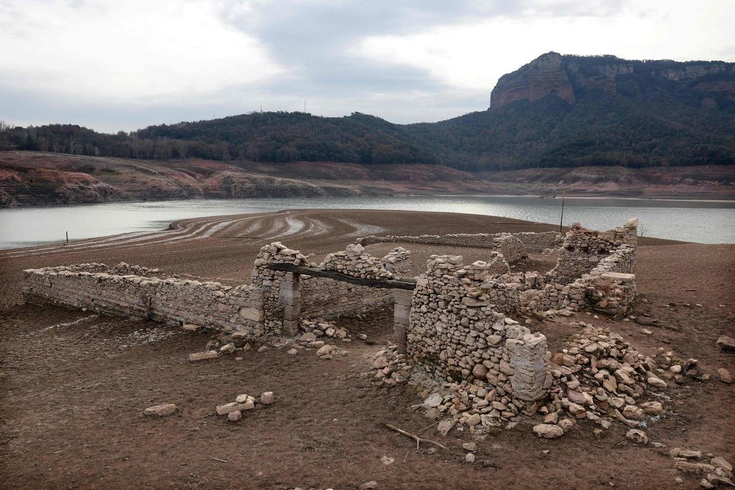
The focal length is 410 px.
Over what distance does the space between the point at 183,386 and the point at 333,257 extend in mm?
4695

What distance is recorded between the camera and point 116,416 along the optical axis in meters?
7.86

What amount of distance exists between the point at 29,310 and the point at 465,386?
1670 cm

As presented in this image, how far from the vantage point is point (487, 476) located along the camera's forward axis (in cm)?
559

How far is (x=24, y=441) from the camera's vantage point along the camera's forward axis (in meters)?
7.09

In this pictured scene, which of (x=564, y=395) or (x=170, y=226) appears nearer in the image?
(x=564, y=395)

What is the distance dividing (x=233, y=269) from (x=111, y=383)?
13222 mm

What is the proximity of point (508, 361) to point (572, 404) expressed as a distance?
113 cm

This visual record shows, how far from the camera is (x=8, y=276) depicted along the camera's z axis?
830 inches

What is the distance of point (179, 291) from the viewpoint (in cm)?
1274

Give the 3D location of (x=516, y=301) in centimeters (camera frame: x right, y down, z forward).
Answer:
(349, 133, 955)

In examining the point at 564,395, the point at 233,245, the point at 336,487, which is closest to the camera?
the point at 336,487

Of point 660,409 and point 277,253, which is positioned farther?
point 277,253

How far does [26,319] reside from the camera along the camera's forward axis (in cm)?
1460

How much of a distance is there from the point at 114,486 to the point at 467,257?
20509mm

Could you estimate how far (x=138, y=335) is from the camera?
40.7 feet

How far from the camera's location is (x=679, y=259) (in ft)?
66.5

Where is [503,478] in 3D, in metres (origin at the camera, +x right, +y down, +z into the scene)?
(1.84, 3.17, 5.52)

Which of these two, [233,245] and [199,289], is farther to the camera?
[233,245]

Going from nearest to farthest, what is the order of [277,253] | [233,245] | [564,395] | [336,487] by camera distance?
[336,487]
[564,395]
[277,253]
[233,245]

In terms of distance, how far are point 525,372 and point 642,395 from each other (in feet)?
7.51

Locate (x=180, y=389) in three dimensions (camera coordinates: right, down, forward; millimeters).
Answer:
(-4066, 3135, 8859)

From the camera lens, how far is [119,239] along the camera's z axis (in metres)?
39.1
